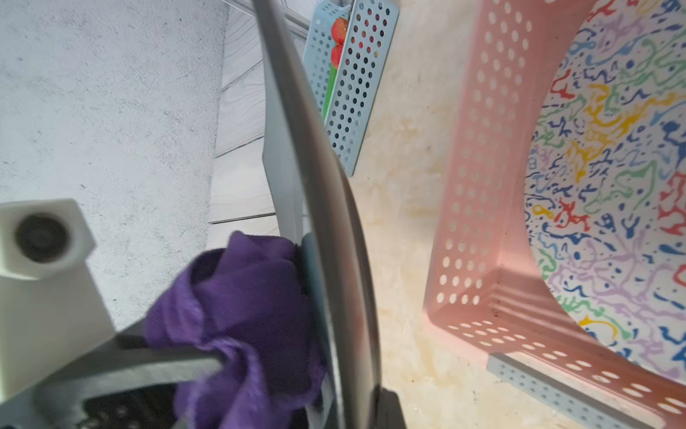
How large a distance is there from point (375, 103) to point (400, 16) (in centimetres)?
12.2

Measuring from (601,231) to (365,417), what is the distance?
0.642 feet

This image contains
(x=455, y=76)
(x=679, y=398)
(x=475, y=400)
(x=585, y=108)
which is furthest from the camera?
(x=455, y=76)

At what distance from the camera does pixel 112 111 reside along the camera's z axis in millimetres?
487

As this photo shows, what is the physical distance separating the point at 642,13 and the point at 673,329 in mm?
168

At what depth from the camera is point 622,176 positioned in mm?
169

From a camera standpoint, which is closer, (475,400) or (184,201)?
(475,400)

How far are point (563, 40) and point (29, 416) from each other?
0.40 m

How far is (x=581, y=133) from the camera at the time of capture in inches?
7.88

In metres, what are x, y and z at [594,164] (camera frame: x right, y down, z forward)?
(0.167, -0.030, 0.187)

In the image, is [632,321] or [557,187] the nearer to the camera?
[632,321]

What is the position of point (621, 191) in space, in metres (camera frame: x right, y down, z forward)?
(0.168, -0.013, 0.168)

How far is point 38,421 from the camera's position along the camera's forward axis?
114mm

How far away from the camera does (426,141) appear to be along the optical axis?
14.82 inches

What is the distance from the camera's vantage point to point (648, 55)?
0.17 metres

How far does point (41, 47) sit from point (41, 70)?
30mm

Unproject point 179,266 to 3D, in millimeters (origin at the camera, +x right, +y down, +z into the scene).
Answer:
(-299, 91, 528)

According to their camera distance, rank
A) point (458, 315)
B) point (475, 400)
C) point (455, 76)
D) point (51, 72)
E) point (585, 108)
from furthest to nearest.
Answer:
point (51, 72) → point (455, 76) → point (475, 400) → point (458, 315) → point (585, 108)

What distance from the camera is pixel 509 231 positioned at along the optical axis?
0.863ft

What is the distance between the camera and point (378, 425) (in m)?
0.07

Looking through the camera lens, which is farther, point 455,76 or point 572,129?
point 455,76

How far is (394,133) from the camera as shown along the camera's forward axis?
0.44 m

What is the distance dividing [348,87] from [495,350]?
0.40 metres
